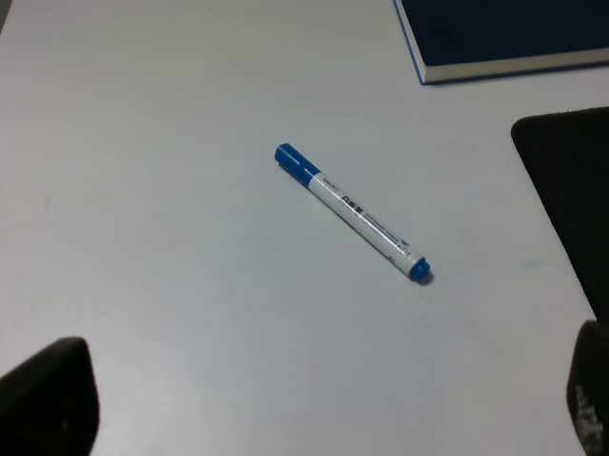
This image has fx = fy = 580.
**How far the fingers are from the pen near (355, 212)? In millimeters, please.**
265 mm

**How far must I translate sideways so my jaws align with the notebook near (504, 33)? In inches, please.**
Right 6.3 in

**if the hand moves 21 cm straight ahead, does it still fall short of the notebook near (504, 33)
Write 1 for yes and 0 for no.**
1

